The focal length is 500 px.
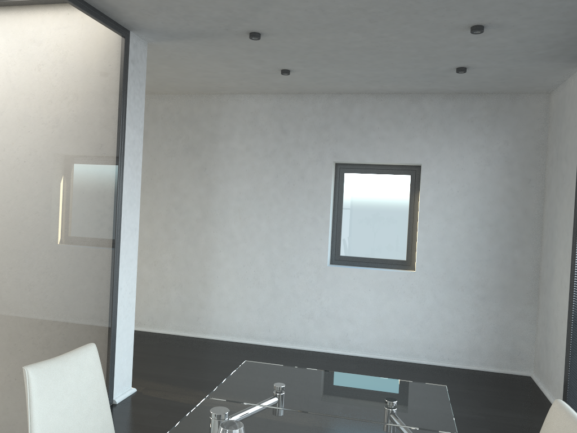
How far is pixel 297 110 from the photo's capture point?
209 inches

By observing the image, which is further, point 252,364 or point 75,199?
point 75,199

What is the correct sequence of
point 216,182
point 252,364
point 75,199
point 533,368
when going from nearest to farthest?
point 252,364, point 75,199, point 533,368, point 216,182

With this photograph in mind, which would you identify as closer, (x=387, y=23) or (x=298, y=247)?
(x=387, y=23)

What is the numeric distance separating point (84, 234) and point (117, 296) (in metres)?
0.62

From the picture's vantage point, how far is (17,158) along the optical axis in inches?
103

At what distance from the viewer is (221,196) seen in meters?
5.51

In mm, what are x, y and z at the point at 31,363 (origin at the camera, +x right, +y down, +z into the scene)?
(-1447, 826, 2811)

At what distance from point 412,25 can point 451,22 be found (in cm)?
24

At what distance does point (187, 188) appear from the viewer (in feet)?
18.4

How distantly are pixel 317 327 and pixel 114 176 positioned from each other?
2.75 metres

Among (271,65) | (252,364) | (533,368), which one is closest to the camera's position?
(252,364)

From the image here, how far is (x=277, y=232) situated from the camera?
17.6ft

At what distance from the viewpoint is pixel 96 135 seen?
328cm

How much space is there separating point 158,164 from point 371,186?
7.91ft

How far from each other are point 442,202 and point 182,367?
2942 mm

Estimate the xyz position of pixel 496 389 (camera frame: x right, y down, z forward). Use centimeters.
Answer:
(182, 151, 437)

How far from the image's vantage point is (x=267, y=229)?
5.39m

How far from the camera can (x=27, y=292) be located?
2.75m

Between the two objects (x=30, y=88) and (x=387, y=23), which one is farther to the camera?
(x=387, y=23)

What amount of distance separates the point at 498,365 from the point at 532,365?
30cm

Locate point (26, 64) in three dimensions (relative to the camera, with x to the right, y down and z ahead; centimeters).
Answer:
(-139, -81, 266)

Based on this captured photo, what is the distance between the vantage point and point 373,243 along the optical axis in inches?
211
